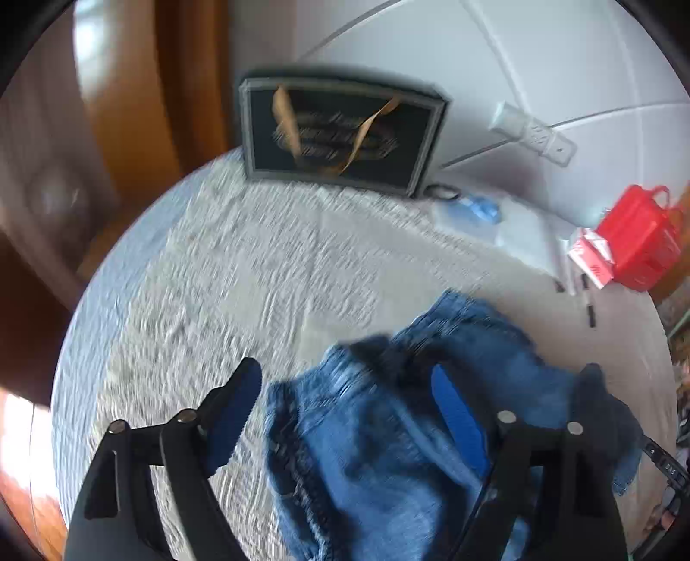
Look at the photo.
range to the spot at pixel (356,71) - 0.265 metres
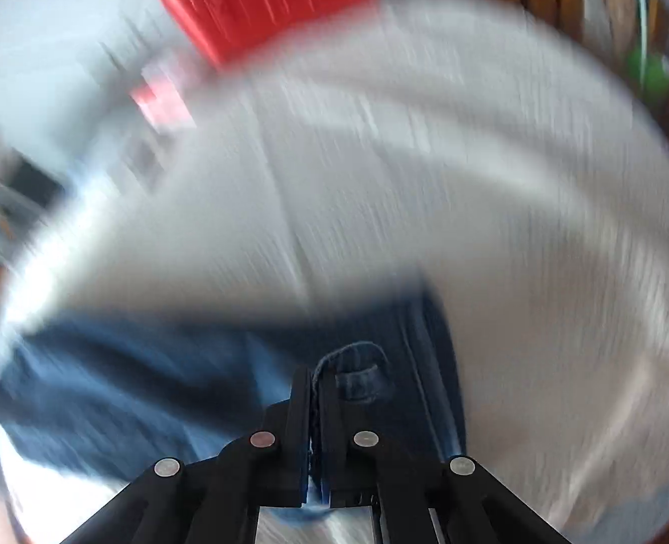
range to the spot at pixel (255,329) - 0.237 metres
